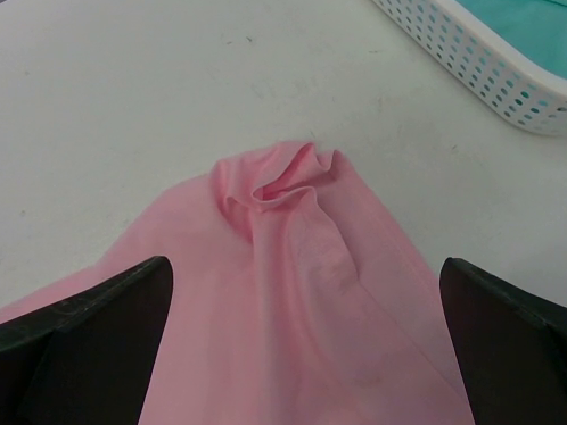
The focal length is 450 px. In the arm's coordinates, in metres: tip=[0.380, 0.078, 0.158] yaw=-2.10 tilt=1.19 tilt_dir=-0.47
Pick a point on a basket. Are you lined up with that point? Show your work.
Basket: pixel (540, 102)
Where the gripper would land if lowered vertically: (330, 306)
Error right in the picture: about 0.135 m
Error up in the picture: about 0.118 m
Picture right, in the arm's axes = (cos(yaw), sin(yaw)) = (cos(-2.10), sin(-2.10)) = (-0.505, -0.863)
Picture up, in the arm's axes = (-sin(yaw), cos(yaw)) = (0.863, -0.505)
Move = error right * picture right + error up * picture up = 0.135 * (-0.505, -0.863) + 0.118 * (0.863, -0.505) = (0.034, -0.176) m
New position = tip + move = (0.380, 0.078) + (0.034, -0.176) = (0.414, -0.098) m
Distance to move = sqrt(0.034^2 + (-0.176)^2) = 0.179 m
Lined up (within 0.02 m)? 0.179 >= 0.02, so no
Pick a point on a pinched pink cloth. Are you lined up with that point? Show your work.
Pinched pink cloth: pixel (306, 364)
Where the gripper would land if lowered vertically: (330, 306)
Error right in the picture: about -0.016 m
Error up in the picture: about -0.036 m
Picture right, in the arm's axes = (cos(yaw), sin(yaw)) = (cos(-2.10), sin(-2.10)) = (-0.505, -0.863)
Picture up, in the arm's axes = (-sin(yaw), cos(yaw)) = (0.863, -0.505)
Move = error right * picture right + error up * picture up = -0.016 * (-0.505, -0.863) + (-0.036) * (0.863, -0.505) = (-0.023, 0.032) m
New position = tip + move = (0.380, 0.078) + (-0.023, 0.032) = (0.357, 0.110) m
Distance to move = sqrt((-0.023)^2 + 0.032^2) = 0.039 m
Lined up (within 0.02 m)? 0.039 >= 0.02, so no
